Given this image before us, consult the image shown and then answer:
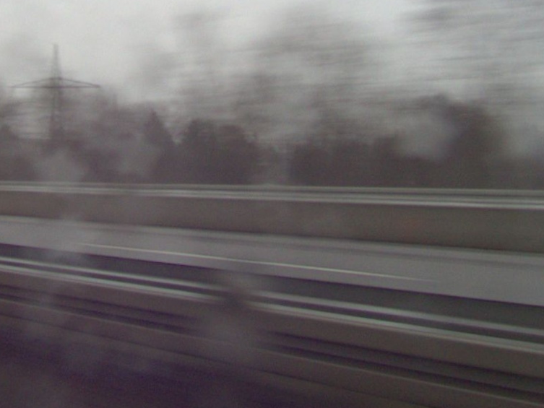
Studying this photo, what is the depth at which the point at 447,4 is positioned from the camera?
2284 centimetres

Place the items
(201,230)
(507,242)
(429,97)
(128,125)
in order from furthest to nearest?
(429,97)
(128,125)
(201,230)
(507,242)

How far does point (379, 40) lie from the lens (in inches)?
842

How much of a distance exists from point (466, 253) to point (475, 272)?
3.2 inches

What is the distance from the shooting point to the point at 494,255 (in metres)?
3.29

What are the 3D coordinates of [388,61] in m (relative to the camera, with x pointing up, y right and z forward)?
(3.90, 3.15, 21.11)

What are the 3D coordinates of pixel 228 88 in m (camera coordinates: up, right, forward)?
(3.60, -1.39, 23.27)

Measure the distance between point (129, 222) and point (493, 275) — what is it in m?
1.94

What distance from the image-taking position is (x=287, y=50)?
21389mm

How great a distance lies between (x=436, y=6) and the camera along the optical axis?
22.9 meters

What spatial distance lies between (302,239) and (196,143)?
20345mm

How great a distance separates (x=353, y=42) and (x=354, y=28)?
3.50ft

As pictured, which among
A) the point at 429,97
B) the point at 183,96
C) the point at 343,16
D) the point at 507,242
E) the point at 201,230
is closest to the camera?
the point at 507,242

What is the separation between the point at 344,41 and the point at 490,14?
410cm

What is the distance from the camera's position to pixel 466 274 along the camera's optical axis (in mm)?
3369

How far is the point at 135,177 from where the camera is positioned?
13.9ft

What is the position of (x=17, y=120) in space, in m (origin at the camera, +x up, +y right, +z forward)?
(4.05, -12.76, 34.69)

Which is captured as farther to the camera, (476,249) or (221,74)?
(221,74)

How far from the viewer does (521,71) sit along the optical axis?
2373 centimetres

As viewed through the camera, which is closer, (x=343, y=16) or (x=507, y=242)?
(x=507, y=242)

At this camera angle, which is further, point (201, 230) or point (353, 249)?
point (201, 230)

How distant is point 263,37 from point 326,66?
7.14 feet

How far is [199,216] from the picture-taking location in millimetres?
3963
